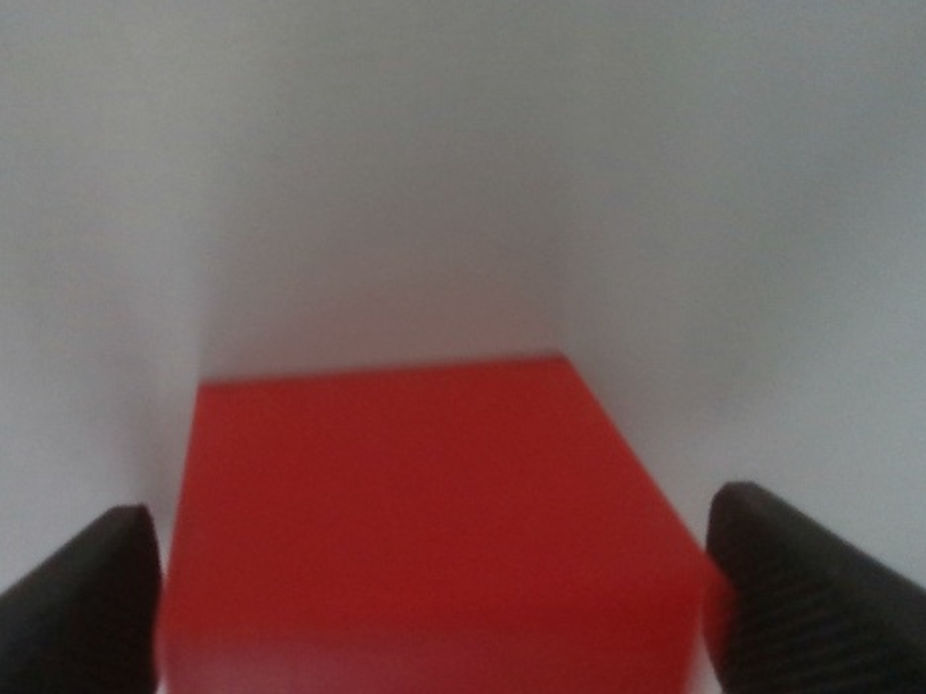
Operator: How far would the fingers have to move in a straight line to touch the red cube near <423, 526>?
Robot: 0.020 m
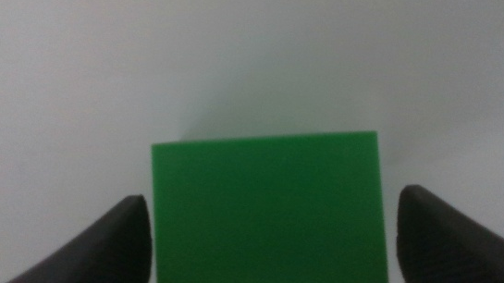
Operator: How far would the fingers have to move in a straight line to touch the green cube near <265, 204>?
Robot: 0.017 m
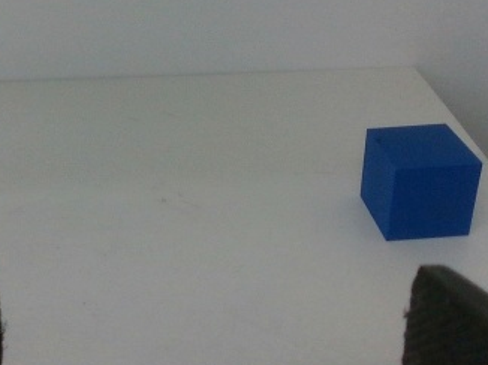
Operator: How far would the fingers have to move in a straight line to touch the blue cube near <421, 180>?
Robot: 0.294 m
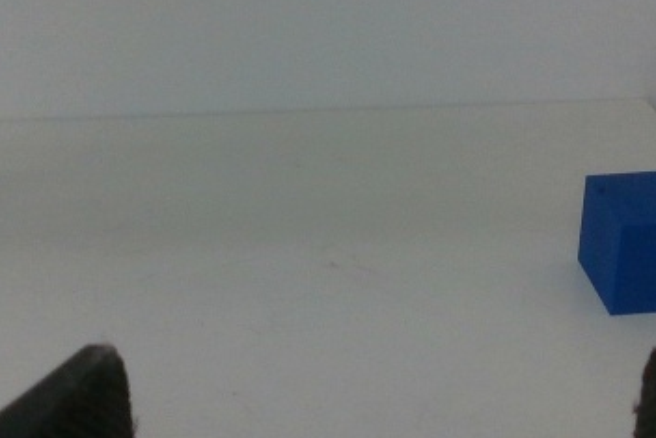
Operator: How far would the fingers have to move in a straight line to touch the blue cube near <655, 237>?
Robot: 0.295 m
